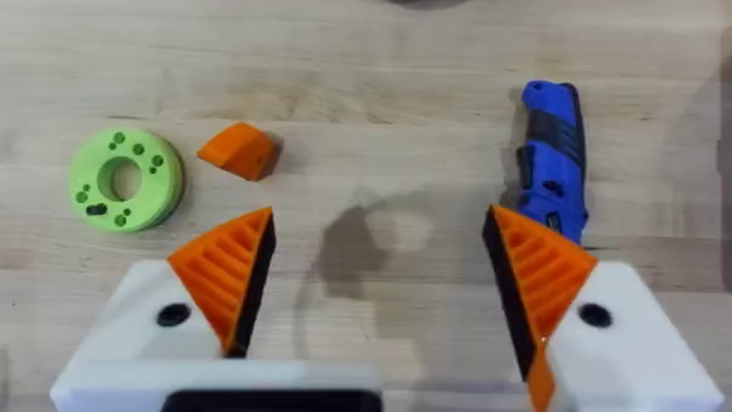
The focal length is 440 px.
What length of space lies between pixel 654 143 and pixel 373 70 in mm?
252

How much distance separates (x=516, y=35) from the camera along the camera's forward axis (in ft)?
1.27

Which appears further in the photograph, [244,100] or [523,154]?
[244,100]

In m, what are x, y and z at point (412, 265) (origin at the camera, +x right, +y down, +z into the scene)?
(0.040, 0.050, 0.377)

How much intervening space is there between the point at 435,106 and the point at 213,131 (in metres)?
0.20

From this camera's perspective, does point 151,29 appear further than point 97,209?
Yes

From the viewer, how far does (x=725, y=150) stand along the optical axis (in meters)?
0.38

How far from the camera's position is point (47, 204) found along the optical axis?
1.279 feet

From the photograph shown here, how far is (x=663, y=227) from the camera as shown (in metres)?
0.37

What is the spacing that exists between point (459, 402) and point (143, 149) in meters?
0.34

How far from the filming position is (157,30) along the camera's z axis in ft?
1.30

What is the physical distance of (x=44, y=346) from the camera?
38.3 cm

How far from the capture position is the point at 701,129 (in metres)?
0.38

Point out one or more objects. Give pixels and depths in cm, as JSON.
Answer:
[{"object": "blue screwdriver", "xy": [550, 156], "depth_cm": 34.3}, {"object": "lime-green holder", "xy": [125, 180], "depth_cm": 38.7}]

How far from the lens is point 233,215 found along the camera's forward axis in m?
0.38

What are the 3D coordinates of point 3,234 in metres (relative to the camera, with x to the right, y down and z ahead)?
(-0.315, 0.025, 0.389)

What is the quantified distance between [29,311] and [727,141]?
0.62 m
